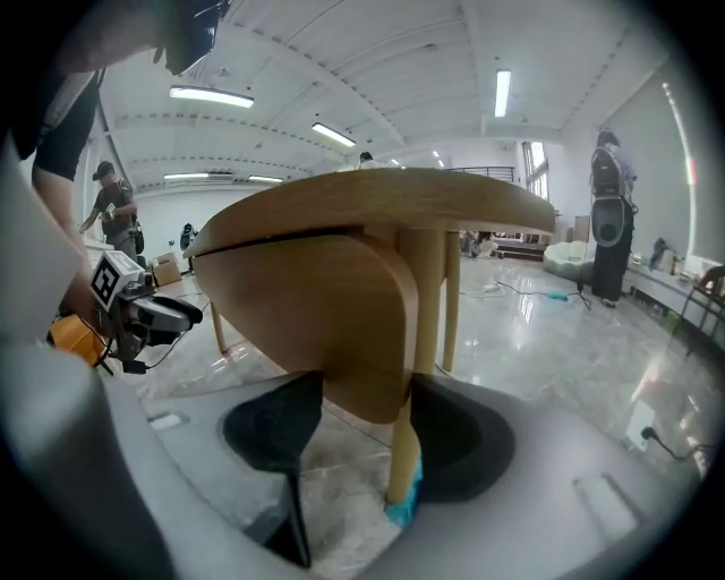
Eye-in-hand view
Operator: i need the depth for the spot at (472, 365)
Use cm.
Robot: Approximately 51.7 cm.
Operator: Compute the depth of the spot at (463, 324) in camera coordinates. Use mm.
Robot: 784 mm or so.
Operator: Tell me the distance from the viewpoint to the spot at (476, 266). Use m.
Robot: About 2.086 m from the camera.
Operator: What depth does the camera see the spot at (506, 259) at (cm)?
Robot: 255.8 cm, roughly.
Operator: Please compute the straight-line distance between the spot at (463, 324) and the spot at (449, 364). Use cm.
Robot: Close to 36.2 cm.
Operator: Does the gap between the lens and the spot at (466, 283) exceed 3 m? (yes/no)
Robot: no
